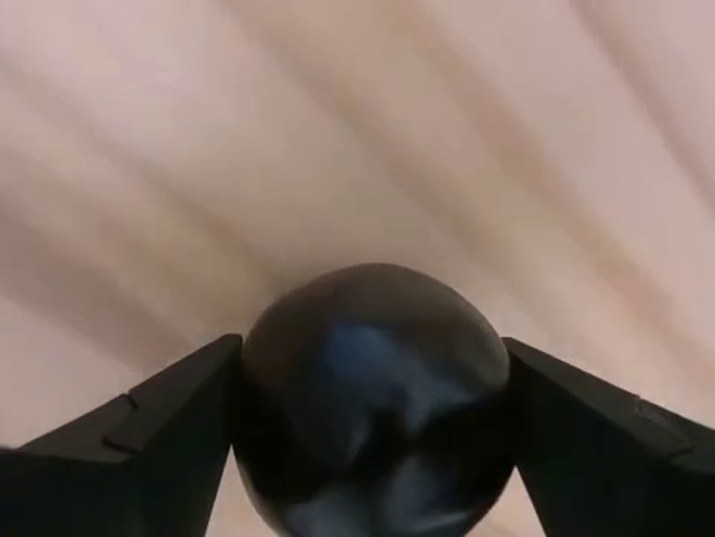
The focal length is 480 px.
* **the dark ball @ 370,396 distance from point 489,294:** 6.1 cm.
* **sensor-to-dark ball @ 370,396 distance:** 8.1 cm.
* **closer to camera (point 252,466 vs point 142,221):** Point 252,466.
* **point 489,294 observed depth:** 13.1 cm.
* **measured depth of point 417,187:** 11.8 cm.
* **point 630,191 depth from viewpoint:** 12.5 cm.
